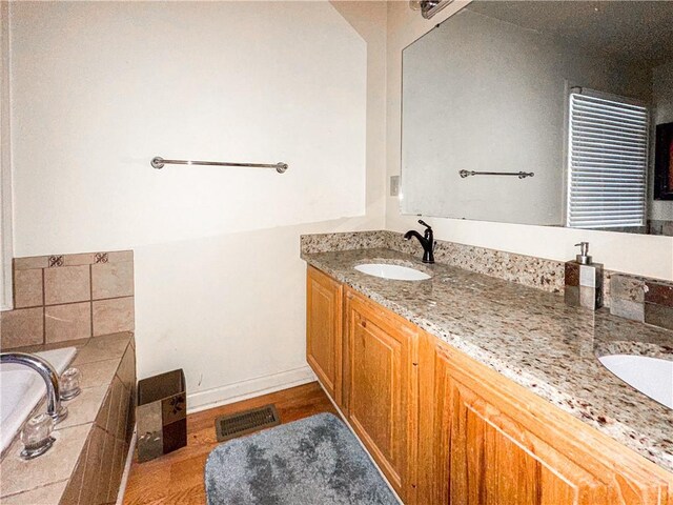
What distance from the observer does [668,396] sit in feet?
2.28

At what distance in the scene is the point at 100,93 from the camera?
149cm

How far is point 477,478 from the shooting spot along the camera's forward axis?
76 cm

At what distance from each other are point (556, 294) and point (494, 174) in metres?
0.58

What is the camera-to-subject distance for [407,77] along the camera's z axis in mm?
1898

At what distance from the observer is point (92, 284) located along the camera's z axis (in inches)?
60.7

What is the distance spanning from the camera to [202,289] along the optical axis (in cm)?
175

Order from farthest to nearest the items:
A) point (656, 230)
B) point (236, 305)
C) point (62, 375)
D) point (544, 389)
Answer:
point (236, 305) > point (62, 375) > point (656, 230) > point (544, 389)

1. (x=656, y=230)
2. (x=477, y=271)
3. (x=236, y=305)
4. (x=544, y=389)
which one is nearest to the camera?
(x=544, y=389)

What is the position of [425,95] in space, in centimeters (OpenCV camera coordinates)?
(50, -88, 181)

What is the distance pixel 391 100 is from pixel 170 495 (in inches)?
90.8

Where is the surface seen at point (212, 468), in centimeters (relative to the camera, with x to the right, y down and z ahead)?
(-53, 93, 139)

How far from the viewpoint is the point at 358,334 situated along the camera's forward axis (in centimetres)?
133

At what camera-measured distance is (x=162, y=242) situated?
1650 millimetres

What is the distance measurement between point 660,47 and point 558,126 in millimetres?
298

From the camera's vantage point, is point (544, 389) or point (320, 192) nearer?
point (544, 389)

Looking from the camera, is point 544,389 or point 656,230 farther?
point 656,230

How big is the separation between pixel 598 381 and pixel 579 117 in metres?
0.89

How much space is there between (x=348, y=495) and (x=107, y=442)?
91cm

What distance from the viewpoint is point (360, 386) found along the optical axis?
1.34 meters

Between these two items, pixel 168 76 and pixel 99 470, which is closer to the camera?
pixel 99 470

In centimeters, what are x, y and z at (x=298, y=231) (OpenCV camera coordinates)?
(-23, -12, 194)

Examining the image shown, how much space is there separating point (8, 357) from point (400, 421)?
1108 millimetres
